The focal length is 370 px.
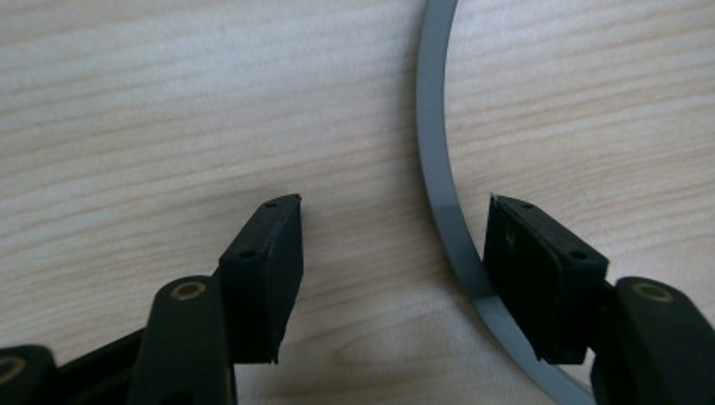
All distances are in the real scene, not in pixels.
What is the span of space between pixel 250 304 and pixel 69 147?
82mm

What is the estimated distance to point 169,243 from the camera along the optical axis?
107 mm

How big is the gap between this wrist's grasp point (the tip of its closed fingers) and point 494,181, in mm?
34

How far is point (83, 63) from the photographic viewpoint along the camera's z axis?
0.105m

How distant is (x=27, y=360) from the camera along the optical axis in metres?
0.051

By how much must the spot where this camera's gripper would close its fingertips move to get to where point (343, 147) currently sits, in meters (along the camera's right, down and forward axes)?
(-0.015, -0.023, -0.003)

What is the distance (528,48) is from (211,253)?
0.378 feet

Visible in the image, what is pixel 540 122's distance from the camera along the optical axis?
113mm

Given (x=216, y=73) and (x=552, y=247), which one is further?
(x=216, y=73)

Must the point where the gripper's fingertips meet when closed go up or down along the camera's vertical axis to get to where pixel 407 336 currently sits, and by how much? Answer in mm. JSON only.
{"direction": "down", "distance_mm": 34}

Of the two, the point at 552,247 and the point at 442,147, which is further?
the point at 442,147

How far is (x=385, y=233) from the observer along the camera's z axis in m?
0.111

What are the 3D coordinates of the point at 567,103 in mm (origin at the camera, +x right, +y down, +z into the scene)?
(66, -31, 114)

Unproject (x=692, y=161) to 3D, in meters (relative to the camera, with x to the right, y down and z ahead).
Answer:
(0.108, -0.014, 0.117)

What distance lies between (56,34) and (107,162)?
0.128 feet

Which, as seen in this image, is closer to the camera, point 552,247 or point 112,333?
point 552,247

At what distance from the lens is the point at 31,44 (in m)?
0.104

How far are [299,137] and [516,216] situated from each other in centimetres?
6.4

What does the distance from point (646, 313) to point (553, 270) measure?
0.014 meters

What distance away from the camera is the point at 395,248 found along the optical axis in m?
0.111

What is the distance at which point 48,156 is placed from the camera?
4.12 inches

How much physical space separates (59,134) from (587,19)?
0.163 meters

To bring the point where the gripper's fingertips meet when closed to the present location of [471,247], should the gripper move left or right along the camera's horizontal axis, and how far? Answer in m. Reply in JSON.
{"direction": "right", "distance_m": 0.017}

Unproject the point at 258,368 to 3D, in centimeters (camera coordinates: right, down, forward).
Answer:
(-2.9, 4.9, 10.9)

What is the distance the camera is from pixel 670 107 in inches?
4.57
